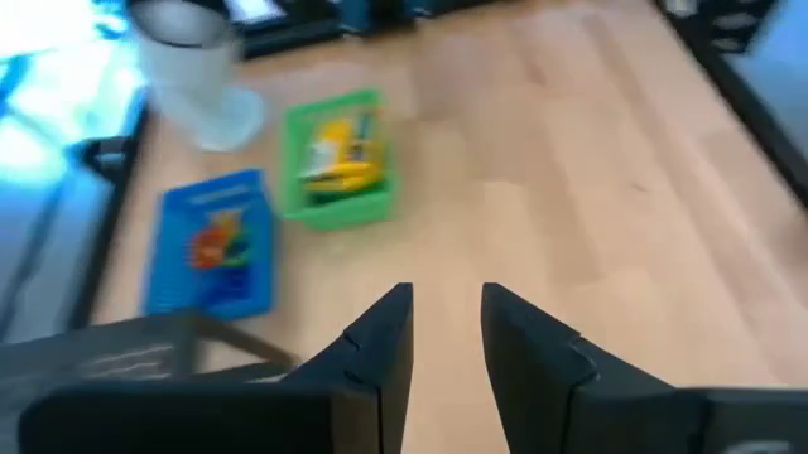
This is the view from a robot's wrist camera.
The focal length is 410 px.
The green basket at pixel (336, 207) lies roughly twenty-nine centimetres from the fingertips.
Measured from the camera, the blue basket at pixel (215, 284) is forty-one centimetres away.
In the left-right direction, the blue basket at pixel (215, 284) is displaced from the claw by twenty-one centimetres to the left.
